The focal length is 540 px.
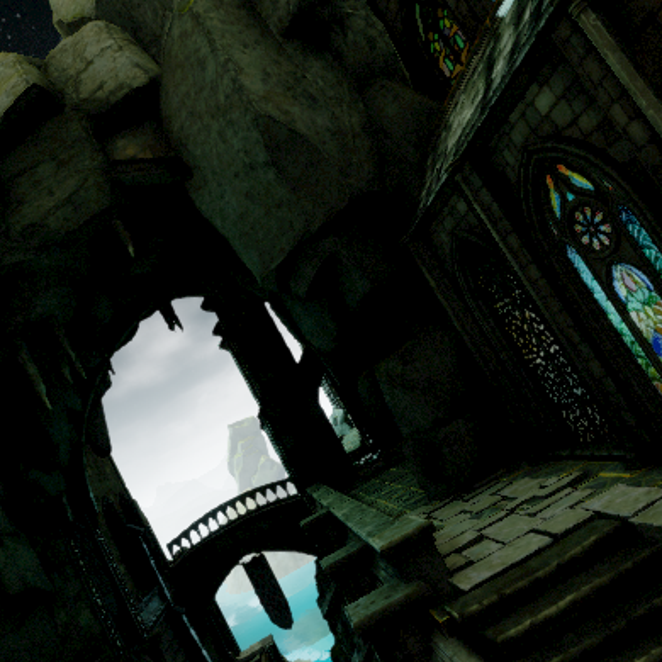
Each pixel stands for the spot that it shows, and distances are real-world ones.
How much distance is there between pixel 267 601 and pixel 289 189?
96.9 feet

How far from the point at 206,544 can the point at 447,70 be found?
26077mm

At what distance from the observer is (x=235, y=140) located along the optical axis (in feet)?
41.8

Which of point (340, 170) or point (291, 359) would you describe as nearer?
point (340, 170)

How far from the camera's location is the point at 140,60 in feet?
45.2

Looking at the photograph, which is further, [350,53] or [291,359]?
[291,359]

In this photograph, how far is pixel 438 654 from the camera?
23.9 feet

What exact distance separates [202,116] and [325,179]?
3.36 m

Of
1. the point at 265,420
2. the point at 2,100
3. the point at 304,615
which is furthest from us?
the point at 304,615

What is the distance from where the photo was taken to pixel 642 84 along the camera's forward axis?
20.5 feet

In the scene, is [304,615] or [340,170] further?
[304,615]

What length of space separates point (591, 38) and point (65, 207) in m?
11.8

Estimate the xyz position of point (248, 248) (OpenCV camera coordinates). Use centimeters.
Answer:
(-223, -208, 1399)

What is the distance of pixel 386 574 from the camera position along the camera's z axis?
1037cm

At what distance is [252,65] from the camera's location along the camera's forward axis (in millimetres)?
12399

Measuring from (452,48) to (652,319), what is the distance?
1374 centimetres

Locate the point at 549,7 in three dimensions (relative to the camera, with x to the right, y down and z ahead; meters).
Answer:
(2.48, -3.78, 7.10)

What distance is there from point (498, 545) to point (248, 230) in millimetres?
9130

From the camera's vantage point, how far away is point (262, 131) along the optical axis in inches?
480

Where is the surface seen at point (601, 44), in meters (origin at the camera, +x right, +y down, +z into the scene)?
(2.76, -2.97, 6.38)

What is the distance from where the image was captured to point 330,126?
12846 mm

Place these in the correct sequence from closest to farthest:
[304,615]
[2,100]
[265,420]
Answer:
[2,100] < [265,420] < [304,615]

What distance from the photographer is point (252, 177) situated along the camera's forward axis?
13.0 meters
